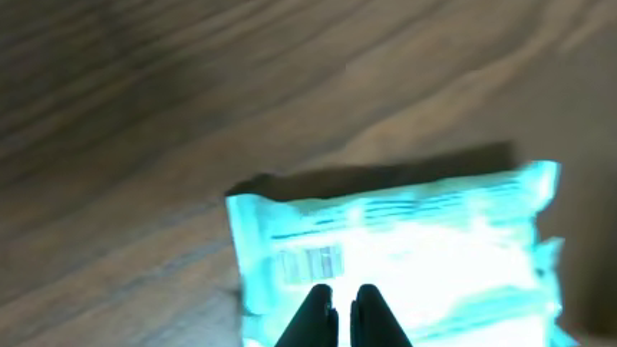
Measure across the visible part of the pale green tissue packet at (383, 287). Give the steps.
Physical span ≈ 12.6 cm
Edge pixels: (242, 303), (556, 268)
Span in pixels = √((556 − 242)² + (303 − 268)²) = 316 px
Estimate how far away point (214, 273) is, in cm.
16.8
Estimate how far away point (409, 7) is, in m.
0.20
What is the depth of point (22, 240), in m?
0.15
